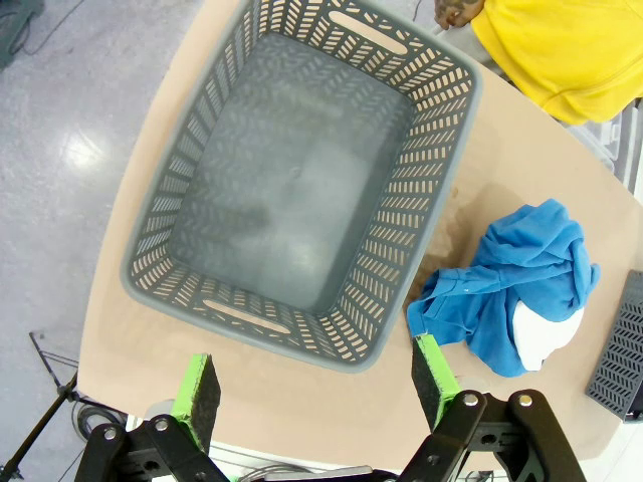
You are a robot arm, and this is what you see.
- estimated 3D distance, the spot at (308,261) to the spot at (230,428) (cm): 23.8
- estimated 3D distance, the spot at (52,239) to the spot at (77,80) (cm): 60.2
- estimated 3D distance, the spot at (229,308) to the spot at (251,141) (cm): 17.6
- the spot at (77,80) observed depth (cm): 104.3
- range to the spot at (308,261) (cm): 40.3
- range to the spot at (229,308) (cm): 32.8
